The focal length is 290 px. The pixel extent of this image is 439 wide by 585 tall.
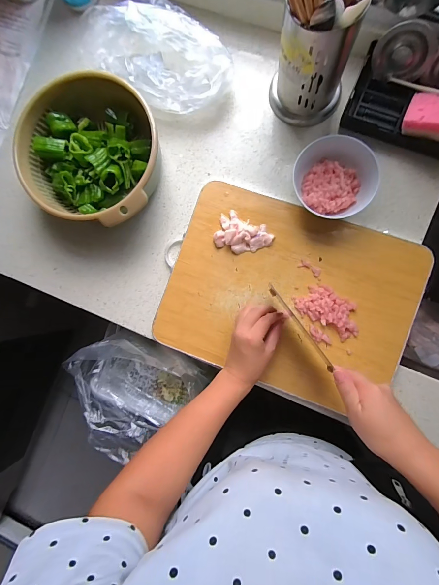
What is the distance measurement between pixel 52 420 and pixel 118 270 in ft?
4.022

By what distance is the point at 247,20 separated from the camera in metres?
0.511

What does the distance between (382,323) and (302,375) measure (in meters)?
0.154

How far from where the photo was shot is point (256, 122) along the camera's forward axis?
19.51 inches

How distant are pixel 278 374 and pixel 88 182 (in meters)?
0.458

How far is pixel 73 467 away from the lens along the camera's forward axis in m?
1.493

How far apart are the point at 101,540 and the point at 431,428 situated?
0.485 m

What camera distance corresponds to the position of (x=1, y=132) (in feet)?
1.845

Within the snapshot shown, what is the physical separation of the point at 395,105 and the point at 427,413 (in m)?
0.507

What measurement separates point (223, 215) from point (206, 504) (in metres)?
0.393

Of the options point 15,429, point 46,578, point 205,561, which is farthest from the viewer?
point 15,429

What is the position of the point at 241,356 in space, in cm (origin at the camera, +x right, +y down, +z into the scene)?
(3.2, 9.2, 41.5)

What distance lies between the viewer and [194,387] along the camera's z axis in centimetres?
44.9

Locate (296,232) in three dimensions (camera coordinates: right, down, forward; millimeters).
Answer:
(129, -101, 471)

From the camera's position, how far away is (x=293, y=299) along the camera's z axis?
0.469 m

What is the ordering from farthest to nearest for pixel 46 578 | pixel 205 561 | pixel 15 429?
pixel 15 429 → pixel 46 578 → pixel 205 561

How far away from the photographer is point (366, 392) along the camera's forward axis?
13.24 inches

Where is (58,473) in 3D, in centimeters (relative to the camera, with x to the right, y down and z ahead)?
(-78.6, 88.0, 146.1)

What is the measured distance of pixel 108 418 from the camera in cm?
53.6

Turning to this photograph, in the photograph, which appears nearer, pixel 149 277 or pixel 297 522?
pixel 297 522

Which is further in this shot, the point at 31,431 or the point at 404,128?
the point at 31,431

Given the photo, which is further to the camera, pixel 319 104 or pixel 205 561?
pixel 319 104

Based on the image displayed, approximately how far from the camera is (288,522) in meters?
0.216
